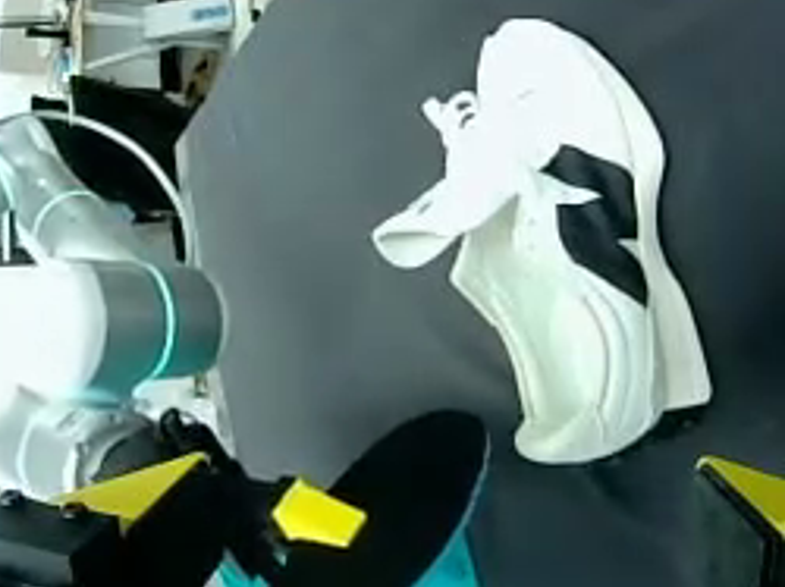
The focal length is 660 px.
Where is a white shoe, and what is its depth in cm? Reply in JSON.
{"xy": [547, 189], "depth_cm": 37.0}
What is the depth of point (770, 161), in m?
0.347
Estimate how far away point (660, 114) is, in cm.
40.5
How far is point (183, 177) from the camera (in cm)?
117.3
